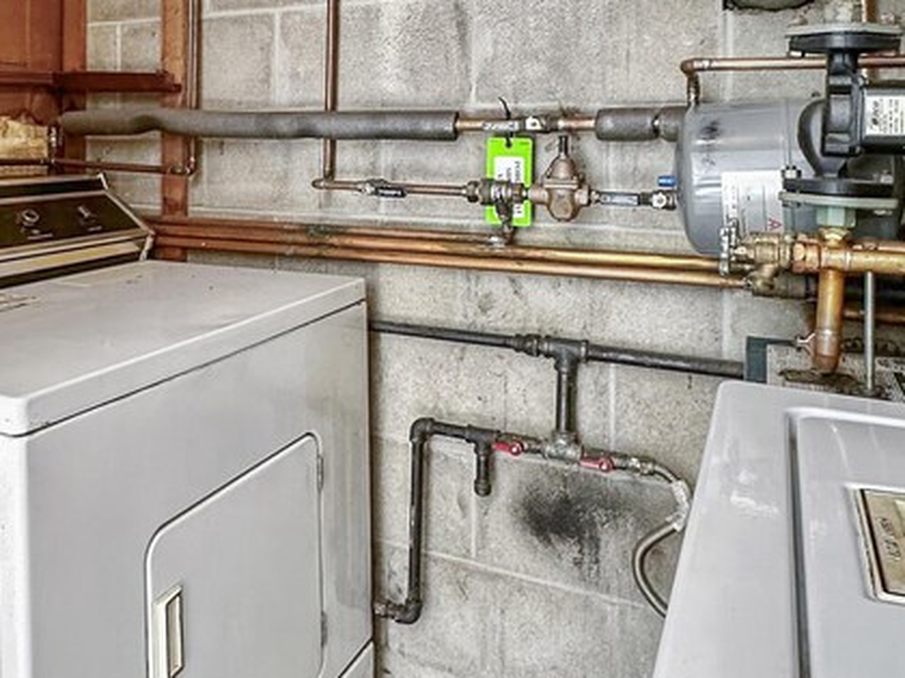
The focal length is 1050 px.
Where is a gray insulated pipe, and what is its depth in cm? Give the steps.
Pixel: (270, 123)
Edges: (63, 119), (455, 128)
Size in pixels = √((455 − 63)² + (128 − 119)²) = 392 px
Actual size ≈ 70.4 cm
Distance from the camera = focal length × actual size / size in pixels = 1050 × 70.4 / 392 = 188.6 cm
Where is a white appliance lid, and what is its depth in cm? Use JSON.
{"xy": [57, 341], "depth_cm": 132.5}
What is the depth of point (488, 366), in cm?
184.1
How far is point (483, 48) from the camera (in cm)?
180.9
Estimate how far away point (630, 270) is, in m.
1.67
